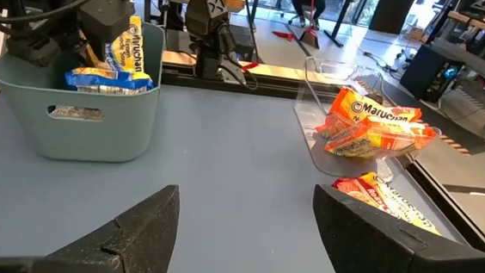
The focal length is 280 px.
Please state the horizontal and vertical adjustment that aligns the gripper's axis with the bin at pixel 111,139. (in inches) 6.2 inches to the left, 2.1 inches down
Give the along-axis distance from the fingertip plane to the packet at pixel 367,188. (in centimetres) 25.2 centimetres
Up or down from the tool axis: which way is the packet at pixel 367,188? Down
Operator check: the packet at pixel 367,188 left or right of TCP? Right
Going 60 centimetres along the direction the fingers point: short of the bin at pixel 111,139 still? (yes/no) No
